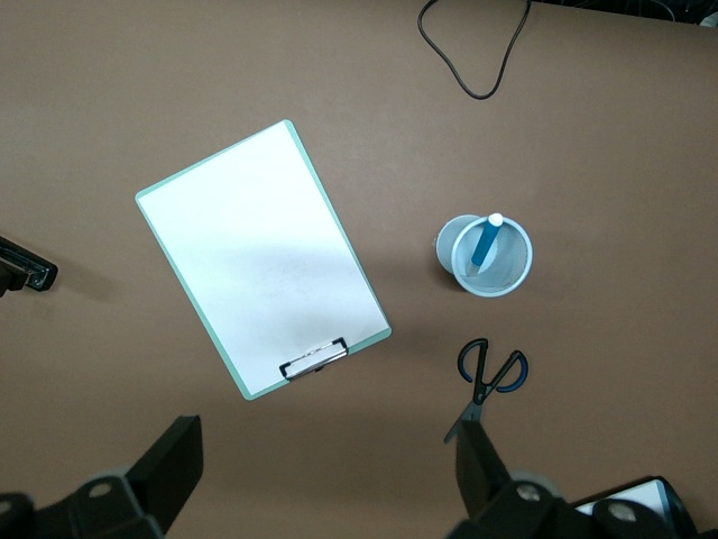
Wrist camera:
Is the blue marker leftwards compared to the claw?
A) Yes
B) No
B) No
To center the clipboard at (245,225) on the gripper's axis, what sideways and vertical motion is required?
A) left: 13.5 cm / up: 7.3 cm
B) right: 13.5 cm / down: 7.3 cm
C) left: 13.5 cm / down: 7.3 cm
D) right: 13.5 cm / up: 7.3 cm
A) left: 13.5 cm / up: 7.3 cm
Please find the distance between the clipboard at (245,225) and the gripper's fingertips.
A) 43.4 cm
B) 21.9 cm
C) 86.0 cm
A) 43.4 cm
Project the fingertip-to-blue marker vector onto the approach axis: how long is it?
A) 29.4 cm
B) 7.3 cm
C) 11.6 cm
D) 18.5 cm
A) 29.4 cm
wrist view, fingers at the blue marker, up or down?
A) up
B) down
A) up
